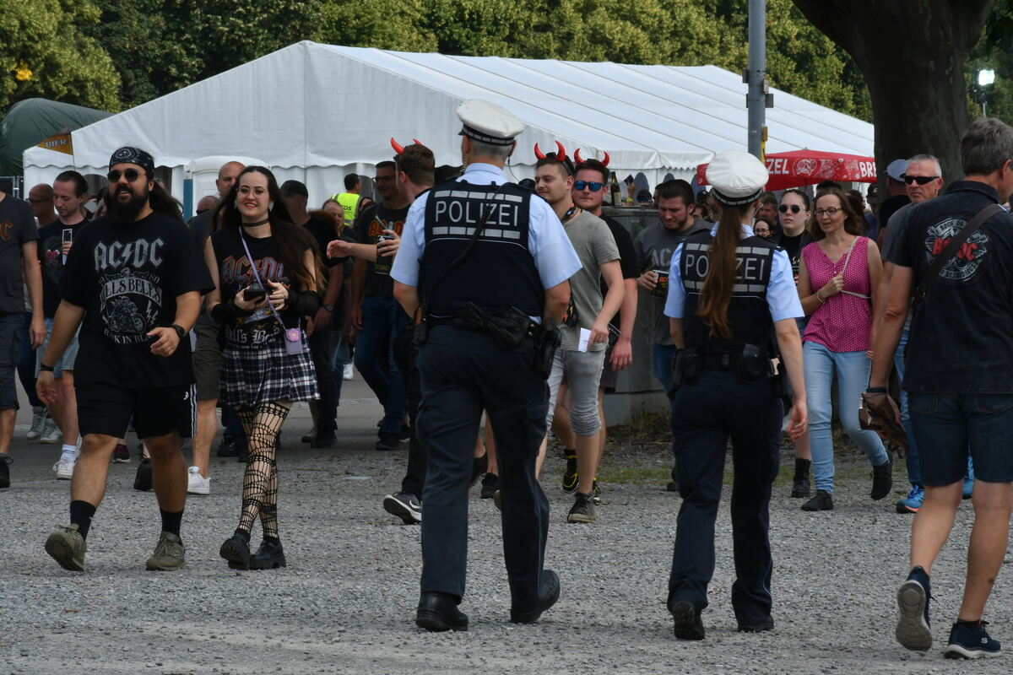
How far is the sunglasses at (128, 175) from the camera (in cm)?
2740.0
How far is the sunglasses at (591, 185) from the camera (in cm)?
3460.0
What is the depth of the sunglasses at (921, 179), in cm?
3355.0
